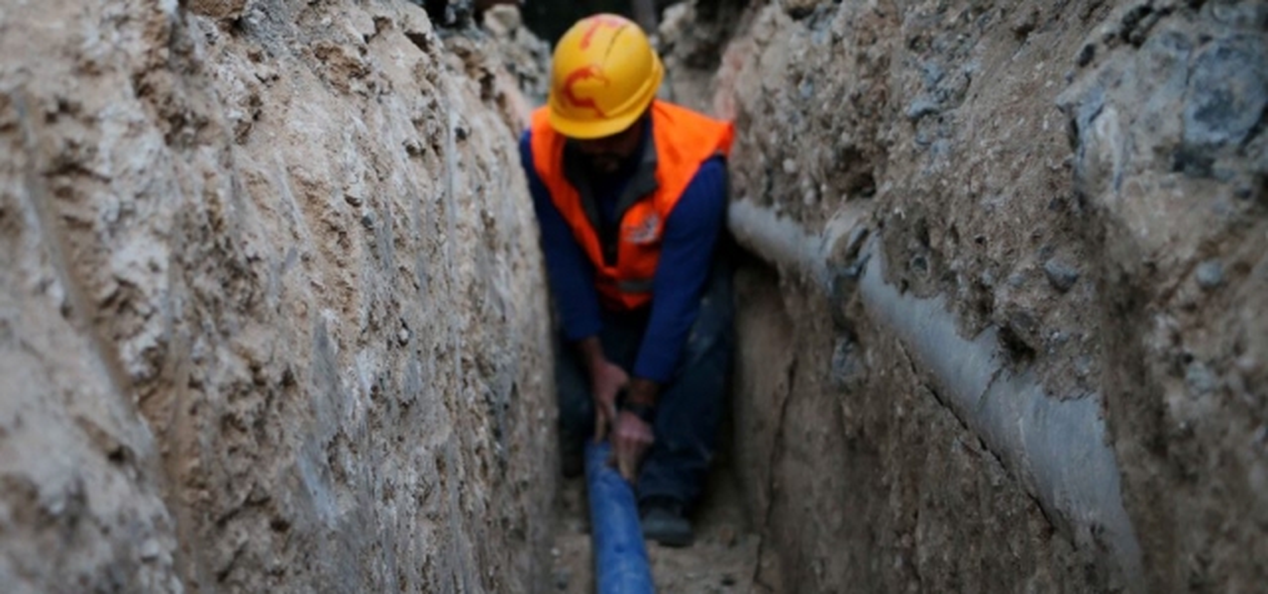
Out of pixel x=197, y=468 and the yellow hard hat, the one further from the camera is the yellow hard hat.
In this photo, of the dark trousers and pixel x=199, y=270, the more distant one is the dark trousers.
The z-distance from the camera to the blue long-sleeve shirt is 367 centimeters.
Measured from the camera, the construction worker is 376 centimeters away.
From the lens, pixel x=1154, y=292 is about 201 centimeters away.
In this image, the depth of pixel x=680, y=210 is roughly 364 centimeters.
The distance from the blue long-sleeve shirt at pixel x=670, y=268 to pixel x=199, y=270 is 178 centimeters.
